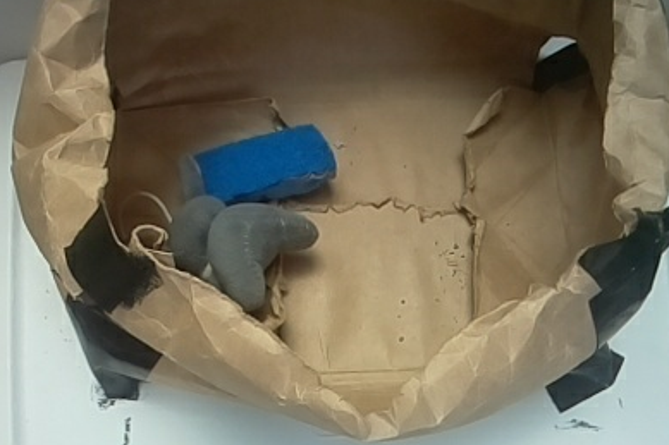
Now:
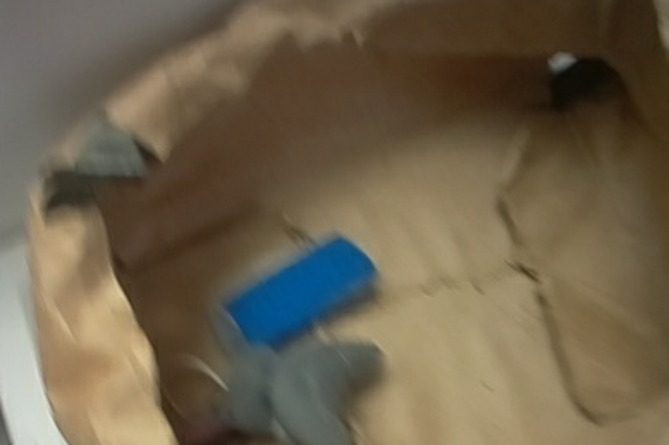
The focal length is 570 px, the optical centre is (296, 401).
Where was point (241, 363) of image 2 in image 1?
[194, 206]
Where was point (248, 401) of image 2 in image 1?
[187, 235]
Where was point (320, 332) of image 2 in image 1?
[273, 206]
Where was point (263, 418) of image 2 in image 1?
[196, 252]
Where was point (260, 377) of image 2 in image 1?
[205, 219]
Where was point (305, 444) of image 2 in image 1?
[225, 279]
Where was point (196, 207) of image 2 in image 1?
[201, 67]
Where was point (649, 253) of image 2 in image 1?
[573, 232]
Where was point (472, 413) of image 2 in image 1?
[380, 318]
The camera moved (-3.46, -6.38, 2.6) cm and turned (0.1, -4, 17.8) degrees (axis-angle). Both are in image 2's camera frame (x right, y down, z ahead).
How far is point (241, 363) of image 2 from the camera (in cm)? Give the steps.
In image 1: (194, 206)
Lens distortion: small
With the camera's turn undone = (194, 206) rotated by (-0.1, 4, -17.8) degrees = (180, 244)
Disparity in y = 244 - 363 = -119 px
Pixels from centre = 244 - 401 = -157 px
Depth = (focal length × move down - pixels from centre × move ahead) / disparity = (570 × (-6.38) - (-157) × 2.6) / (-119) = (-3636.6 - (-408.2)) / (-119) = -3228.4 / (-119) = 27.1 cm
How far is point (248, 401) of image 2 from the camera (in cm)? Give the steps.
In image 1: (187, 235)
Lens distortion: small
With the camera's turn undone = (187, 235) rotated by (-0.1, 4, -17.8) degrees = (183, 273)
Disparity in y = 273 - 401 = -128 px
Pixels from centre = 273 - 401 = -128 px
Depth = (focal length × move down - pixels from centre × move ahead) / disparity = (570 × (-6.38) - (-128) × 2.6) / (-128) = (-3636.6 - (-332.8)) / (-128) = -3303.8 / (-128) = 25.8 cm
